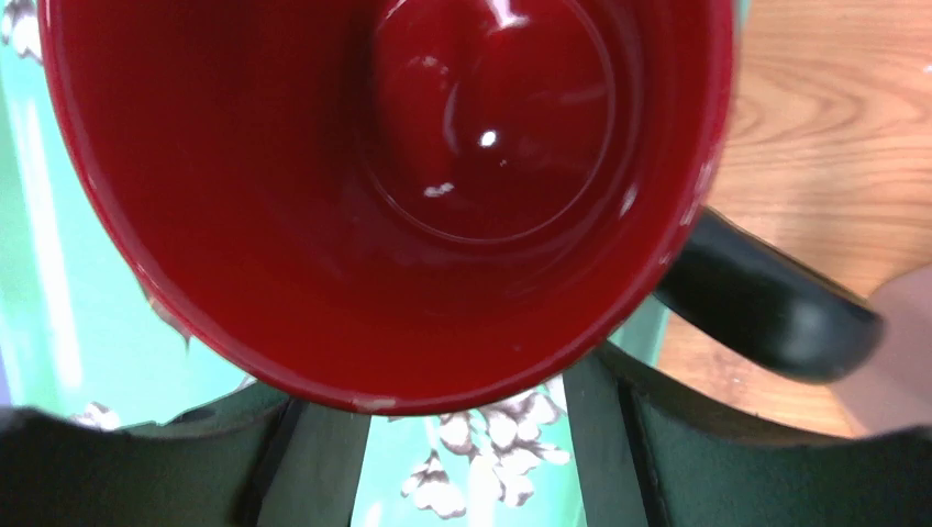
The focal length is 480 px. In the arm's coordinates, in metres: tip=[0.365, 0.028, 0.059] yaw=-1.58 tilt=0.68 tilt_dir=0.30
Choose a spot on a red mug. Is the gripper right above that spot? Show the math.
Red mug: at (396, 178)
Where the gripper would land: (497, 284)
Gap right in the picture ≈ -0.027 m
Gap up in the picture ≈ 0.044 m
Picture right, in the arm's axes = (cos(yaw), sin(yaw)) = (cos(-1.58), sin(-1.58)) = (-0.009, -1.000)
Picture up, in the arm's axes = (-sin(yaw), cos(yaw)) = (1.000, -0.009)
Move = gap right * picture right + gap up * picture up = -0.027 * (-0.009, -1.000) + 0.044 * (1.000, -0.009) = (0.044, 0.027) m
Goal = tip + move = (0.365, 0.028) + (0.044, 0.027) = (0.409, 0.055) m
Distance to move = sqrt(0.044^2 + 0.027^2) = 0.052 m
Lined up (within 0.02 m)? 0.052 >= 0.02, so no
